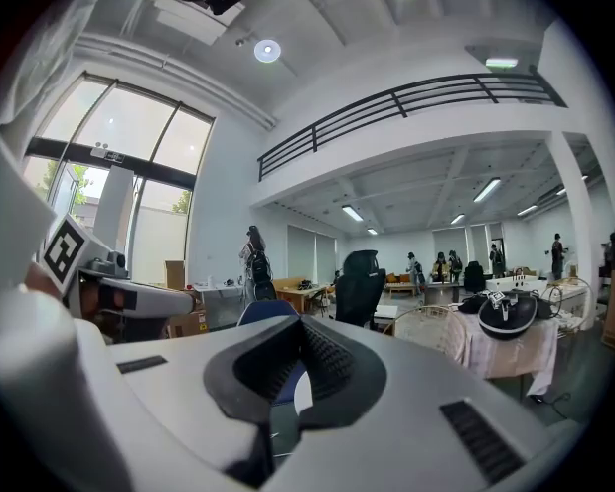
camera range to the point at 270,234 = 3.6 m
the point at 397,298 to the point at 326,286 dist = 2.7 m
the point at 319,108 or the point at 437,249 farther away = the point at 437,249
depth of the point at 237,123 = 2.9 m
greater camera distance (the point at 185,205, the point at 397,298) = the point at 397,298
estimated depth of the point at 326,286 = 4.1 m
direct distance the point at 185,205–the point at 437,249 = 7.3 m
